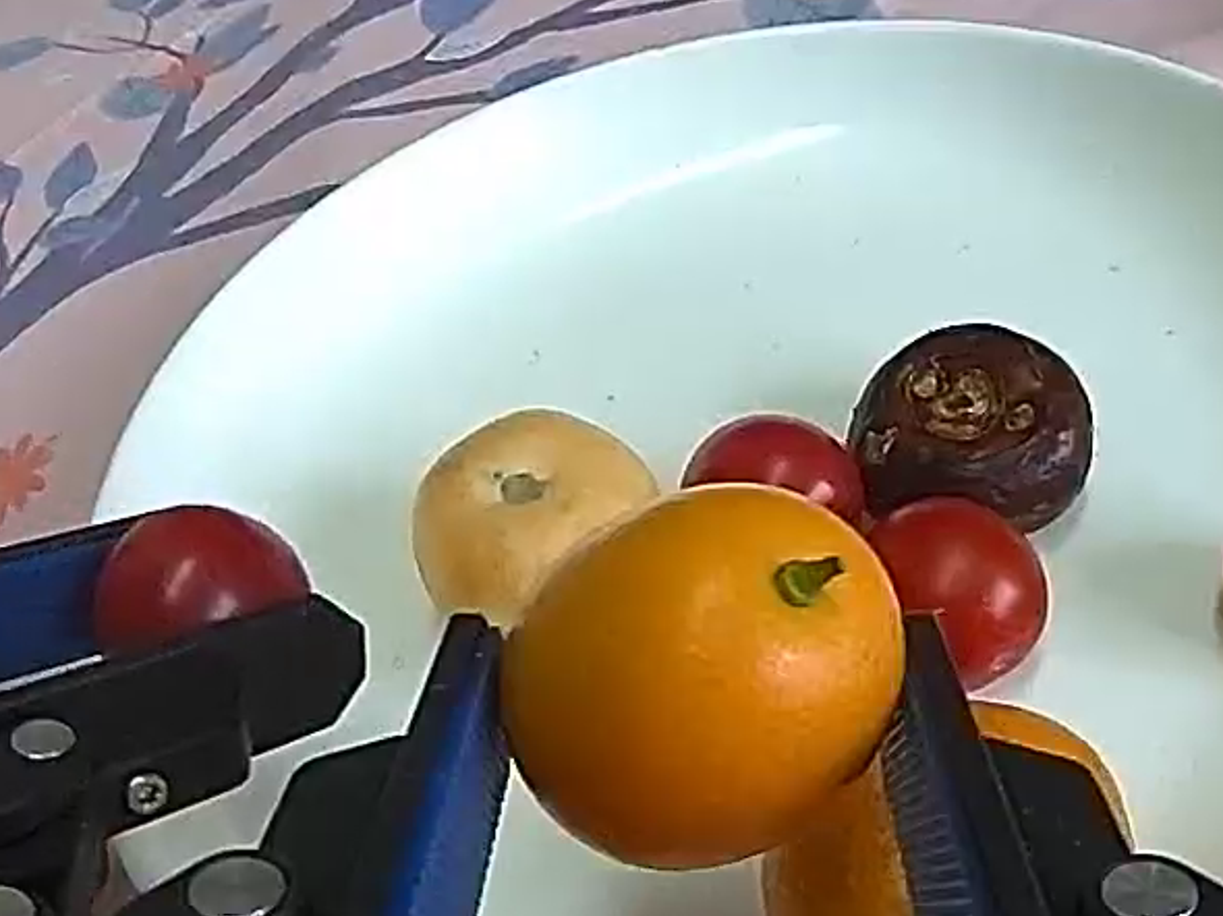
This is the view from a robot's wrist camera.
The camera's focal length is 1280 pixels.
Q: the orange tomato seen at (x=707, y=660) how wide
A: The real-world width of the orange tomato seen at (x=707, y=660) is close to 1.4 inches.
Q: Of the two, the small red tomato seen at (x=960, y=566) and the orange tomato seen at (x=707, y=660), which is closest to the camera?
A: Depth-wise, of the small red tomato seen at (x=960, y=566) and the orange tomato seen at (x=707, y=660), the nearer is the orange tomato.
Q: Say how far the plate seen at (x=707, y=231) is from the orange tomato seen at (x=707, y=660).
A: A string stretched from the plate seen at (x=707, y=231) to the orange tomato seen at (x=707, y=660) would measure 7.6 inches.
